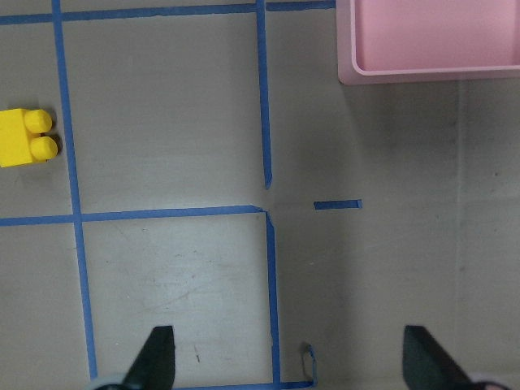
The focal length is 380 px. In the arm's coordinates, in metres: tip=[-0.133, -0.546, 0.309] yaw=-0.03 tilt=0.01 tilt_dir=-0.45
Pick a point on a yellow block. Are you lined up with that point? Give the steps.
Yellow block: pixel (24, 146)
Going straight down, the gripper lands at: (269, 214)
Offset right in the picture ~ -0.282 m
Offset up in the picture ~ 0.087 m
Picture right, in the arm's axes = (cos(yaw), sin(yaw)) = (cos(-0.03), sin(-0.03)) = (1.000, -0.030)
Picture up, in the arm's axes = (-sin(yaw), cos(yaw)) = (0.030, 1.000)
Move = offset right * picture right + offset up * picture up = -0.282 * (1.000, -0.030) + 0.087 * (0.030, 1.000) = (-0.279, 0.095) m
Goal = tip + move = (-0.133, -0.546) + (-0.279, 0.095) = (-0.412, -0.451) m
Distance to move = sqrt((-0.279)**2 + 0.095**2) = 0.295 m
Lined up (within 0.02 m)? 0.295 >= 0.02, so no
